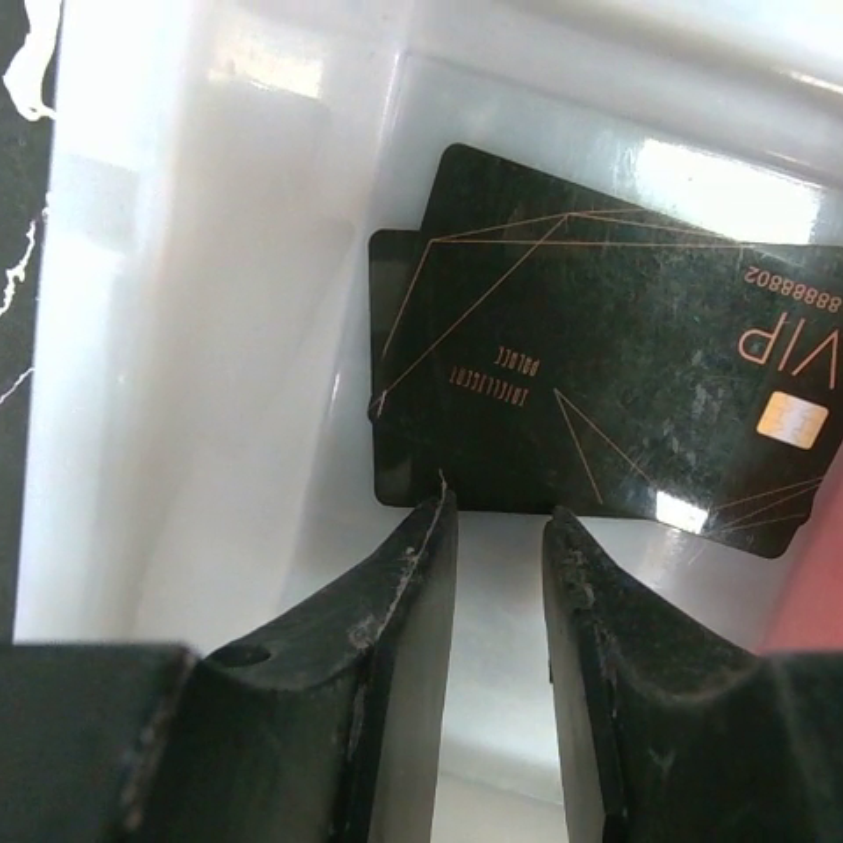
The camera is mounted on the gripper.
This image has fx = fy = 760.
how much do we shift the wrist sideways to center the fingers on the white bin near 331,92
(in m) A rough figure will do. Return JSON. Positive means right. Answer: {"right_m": -0.03}
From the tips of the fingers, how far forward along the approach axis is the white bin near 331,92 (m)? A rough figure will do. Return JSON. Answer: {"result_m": 0.05}
